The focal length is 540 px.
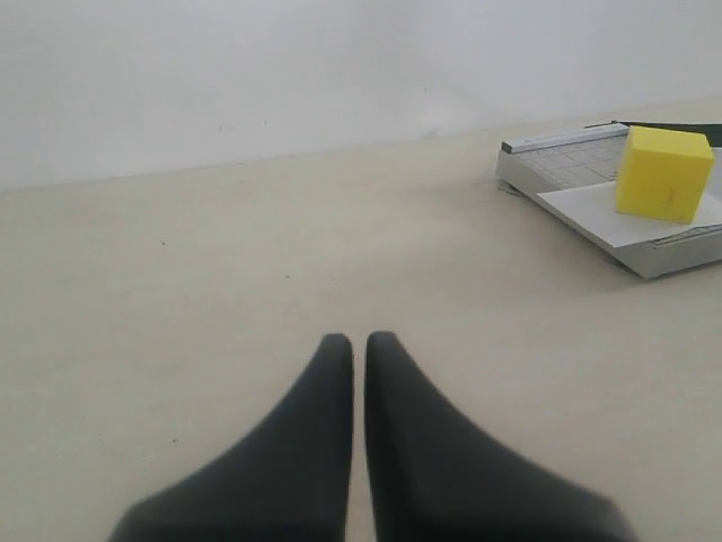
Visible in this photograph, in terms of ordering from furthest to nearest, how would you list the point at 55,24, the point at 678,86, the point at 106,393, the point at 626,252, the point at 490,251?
the point at 678,86
the point at 55,24
the point at 490,251
the point at 626,252
the point at 106,393

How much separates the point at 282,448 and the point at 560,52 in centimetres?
78.2

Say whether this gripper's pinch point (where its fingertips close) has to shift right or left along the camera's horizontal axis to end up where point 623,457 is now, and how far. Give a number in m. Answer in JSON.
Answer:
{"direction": "right", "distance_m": 0.157}

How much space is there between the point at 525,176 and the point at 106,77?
0.46 m

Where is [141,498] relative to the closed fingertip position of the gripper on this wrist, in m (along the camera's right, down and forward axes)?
(-0.113, 0.107, 0.173)

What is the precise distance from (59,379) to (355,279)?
22.8 cm

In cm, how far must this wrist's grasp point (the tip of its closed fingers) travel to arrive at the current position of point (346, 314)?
30.2

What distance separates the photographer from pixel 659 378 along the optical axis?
371 millimetres

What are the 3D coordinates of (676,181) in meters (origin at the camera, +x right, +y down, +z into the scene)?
(0.269, -0.054, 0.457)

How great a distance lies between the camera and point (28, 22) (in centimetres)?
53.2

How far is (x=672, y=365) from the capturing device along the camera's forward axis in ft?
1.25

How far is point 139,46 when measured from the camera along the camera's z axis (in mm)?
574

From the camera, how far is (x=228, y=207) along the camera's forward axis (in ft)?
1.86

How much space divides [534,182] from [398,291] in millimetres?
218

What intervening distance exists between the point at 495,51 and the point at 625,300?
15.71 inches

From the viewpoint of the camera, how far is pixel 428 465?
0.221 feet

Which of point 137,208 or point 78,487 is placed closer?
point 78,487

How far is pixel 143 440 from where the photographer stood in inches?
12.80

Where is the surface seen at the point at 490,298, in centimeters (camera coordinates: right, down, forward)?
(11.2, 4.2, 44.3)

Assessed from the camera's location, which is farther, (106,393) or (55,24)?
(55,24)

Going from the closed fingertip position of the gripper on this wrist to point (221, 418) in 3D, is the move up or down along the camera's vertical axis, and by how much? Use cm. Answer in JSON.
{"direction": "down", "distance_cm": 7.8}

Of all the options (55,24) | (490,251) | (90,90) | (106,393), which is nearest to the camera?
(106,393)

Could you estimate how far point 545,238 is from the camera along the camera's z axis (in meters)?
0.52

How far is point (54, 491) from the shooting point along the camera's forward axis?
29.7cm

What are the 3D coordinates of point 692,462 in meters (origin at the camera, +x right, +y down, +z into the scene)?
(0.196, 0.125, 0.317)

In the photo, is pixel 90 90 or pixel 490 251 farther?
pixel 90 90

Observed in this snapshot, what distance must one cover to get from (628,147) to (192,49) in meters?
0.45
